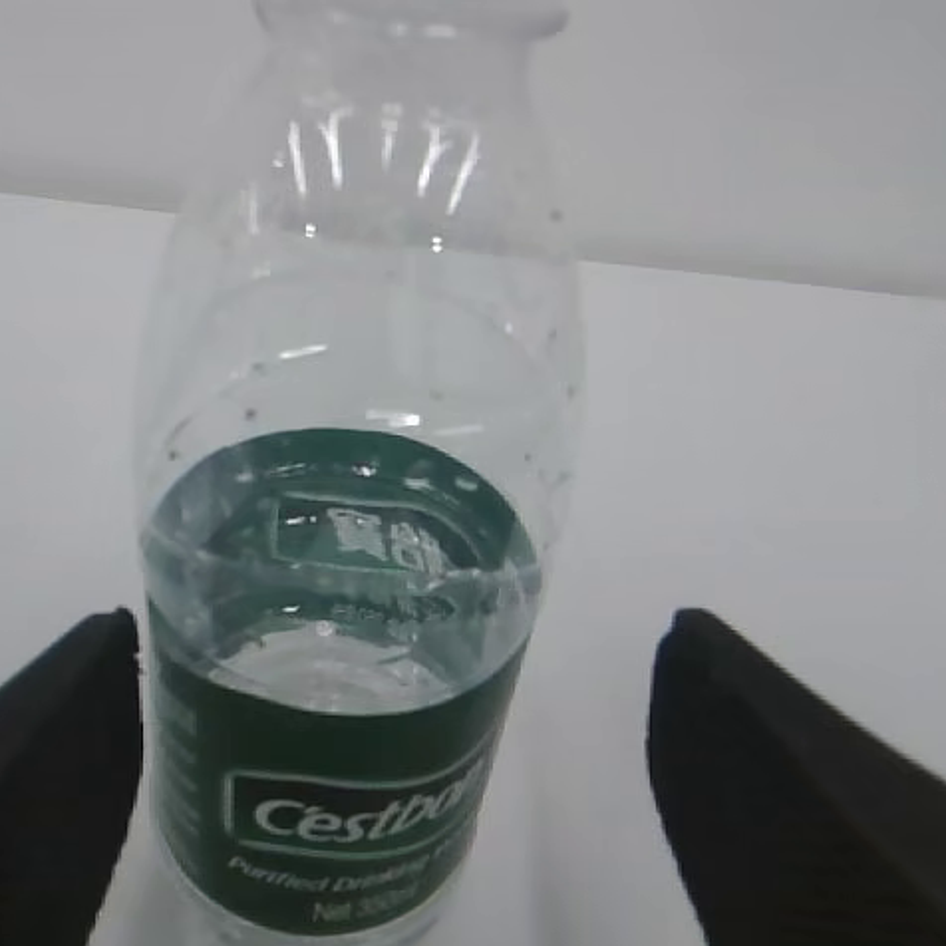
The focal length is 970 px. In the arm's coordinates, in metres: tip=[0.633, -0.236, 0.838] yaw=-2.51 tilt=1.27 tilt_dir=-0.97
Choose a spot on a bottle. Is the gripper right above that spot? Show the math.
Bottle: at (360, 382)
Spot straight below the gripper: (384, 687)
Gap right in the picture: about 0.004 m
Gap up in the picture: about 0.179 m
Picture right, in the arm's axes = (cos(yaw), sin(yaw)) = (cos(-2.51), sin(-2.51)) = (-0.807, -0.590)
Picture up, in the arm's axes = (-sin(yaw), cos(yaw)) = (0.590, -0.807)
Move = gap right * picture right + gap up * picture up = 0.004 * (-0.807, -0.590) + 0.179 * (0.590, -0.807) = (0.102, -0.147) m
New position = tip + move = (0.633, -0.236) + (0.102, -0.147) = (0.735, -0.383) m
Distance to move = sqrt(0.102^2 + (-0.147)^2) = 0.179 m
Lined up (within 0.02 m)? 0.179 >= 0.02, so no
